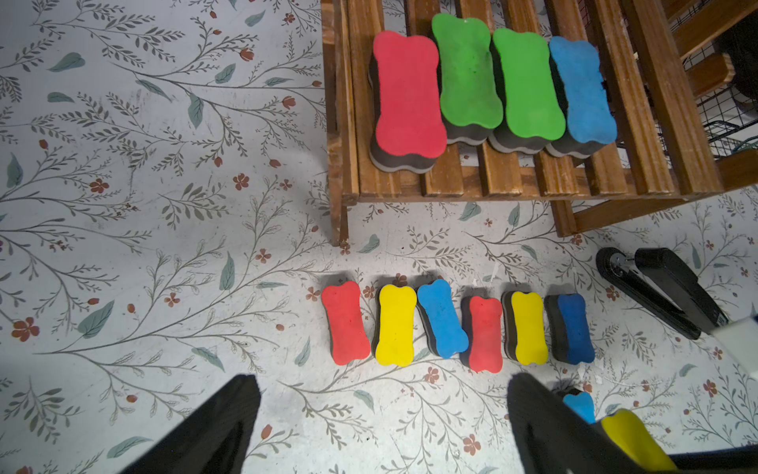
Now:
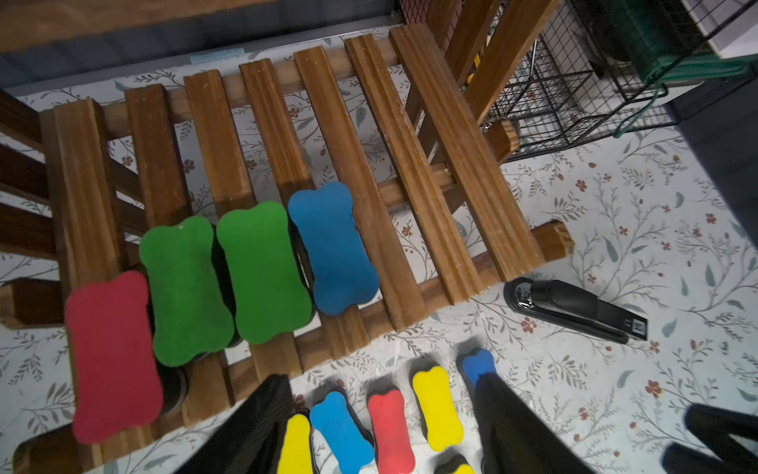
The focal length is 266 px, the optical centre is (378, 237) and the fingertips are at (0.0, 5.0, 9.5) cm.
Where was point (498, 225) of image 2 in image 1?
[690, 145]
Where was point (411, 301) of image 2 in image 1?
[615, 173]
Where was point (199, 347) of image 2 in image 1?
[475, 119]
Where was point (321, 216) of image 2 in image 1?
[574, 63]
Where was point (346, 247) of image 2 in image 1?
[592, 95]
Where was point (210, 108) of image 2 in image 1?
out of view
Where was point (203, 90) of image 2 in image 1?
out of view
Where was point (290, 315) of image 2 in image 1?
[548, 127]
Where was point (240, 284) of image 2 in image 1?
[510, 84]
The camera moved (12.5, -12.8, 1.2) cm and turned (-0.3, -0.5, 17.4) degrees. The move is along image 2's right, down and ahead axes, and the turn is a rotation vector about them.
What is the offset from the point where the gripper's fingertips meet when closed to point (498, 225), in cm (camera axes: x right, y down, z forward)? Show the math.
In image 1: (690, 145)
Lens distortion: small
Without the rotation = (690, 145) rotated by (0.3, 0.5, -17.4) degrees = (654, 52)
Disparity in y = 52 - 225 = -173 px
Pixels from centre = 52 - 237 = -185 px
Depth = (focal length * move down - pixels from centre * move ahead) / disparity = (266 * (-12.8) - (-185) * 1.2) / (-173) = (-3404.8 - (-222)) / (-173) = -3182.8 / (-173) = 18.4 cm
Right of the camera = (x - centre x) * depth / focal length = (498 - 378) * 18.4 / 266 = 8.3 cm
Down from the camera = (y - centre y) * depth / focal length = (225 - 237) * 18.4 / 266 = -0.8 cm
Offset = (right, down, depth) - fingertips = (8.3, -0.8, 18.4) - (0.0, 5.0, 9.5) = (8.3, -5.8, 8.9) cm
Between the fingers? no
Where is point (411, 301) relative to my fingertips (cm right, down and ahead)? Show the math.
In image 1: (615, 173)
Lens distortion: small
Without the rotation = (615, 173) rotated by (0.3, 0.5, -17.4) degrees = (589, 102)
Disparity in y = 102 - 301 = -199 px
Pixels from centre = 102 - 237 = -135 px
Depth = (focal length * move down - pixels from centre * move ahead) / disparity = (266 * (-12.8) - (-135) * 1.2) / (-199) = (-3404.8 - (-162)) / (-199) = -3242.8 / (-199) = 16.3 cm
Right of the camera ~ 2.0 cm
Down from the camera ~ 3.7 cm
Offset = (right, down, depth) - fingertips = (2.0, 3.7, 16.3) - (0.0, 5.0, 9.5) = (2.0, -1.3, 6.8) cm
Between the fingers? no
